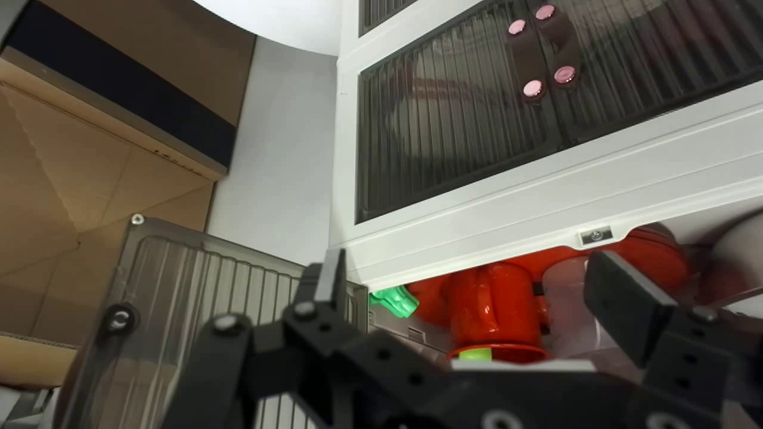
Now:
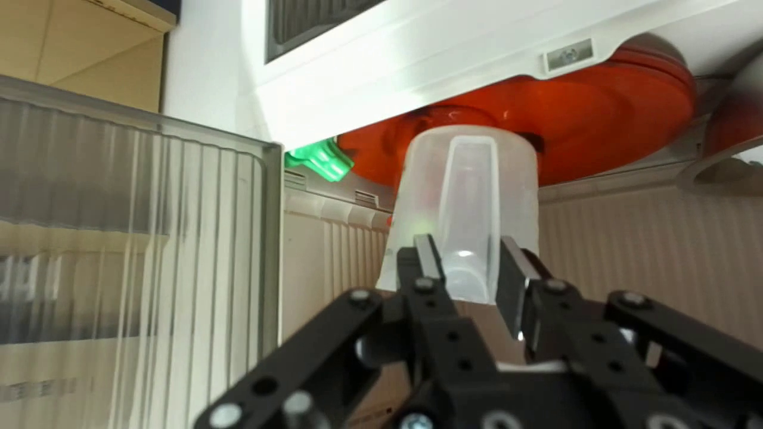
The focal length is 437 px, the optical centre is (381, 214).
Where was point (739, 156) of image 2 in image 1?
[727, 308]
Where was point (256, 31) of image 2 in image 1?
[346, 199]
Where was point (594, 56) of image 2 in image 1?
[613, 237]
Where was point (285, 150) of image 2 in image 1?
[370, 291]
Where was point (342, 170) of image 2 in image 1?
[410, 308]
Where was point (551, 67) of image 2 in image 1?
[584, 242]
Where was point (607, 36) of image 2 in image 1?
[621, 224]
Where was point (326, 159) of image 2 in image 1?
[398, 299]
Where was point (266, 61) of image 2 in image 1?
[355, 222]
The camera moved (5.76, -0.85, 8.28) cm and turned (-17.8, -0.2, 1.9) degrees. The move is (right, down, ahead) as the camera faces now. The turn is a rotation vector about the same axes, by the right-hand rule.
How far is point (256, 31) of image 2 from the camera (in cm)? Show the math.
In image 1: (346, 199)
Lens distortion: small
With the camera's turn undone = (346, 199) rotated by (17.8, 0.2, -1.9) degrees = (343, 58)
Parallax in x = 343 − 256 = 87 px
Pixels from centre = 343 − 381 = -38 px
Depth = (focal length × move right − pixels from centre × move ahead) / parallax = (437 × 5.76 − (-38) × 8.28) / 87 = (2517.12 − (-314.64)) / 87 = 2831.76 / 87 = 32.5 cm
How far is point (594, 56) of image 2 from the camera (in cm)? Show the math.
In image 1: (613, 237)
Lens distortion: small
With the camera's turn undone = (613, 237) rotated by (17.8, 0.2, -1.9) degrees = (622, 90)
Parallax in y = 90 − 56 = 34 px
Pixels from centre = 90 − 214 = -124 px
Depth = (focal length × move down − pixels from centre × move ahead) / parallax = (437 × (-0.85) − (-124) × 8.28) / 34 = (-371.45 − (-1026.72)) / 34 = 655.27 / 34 = 19.3 cm
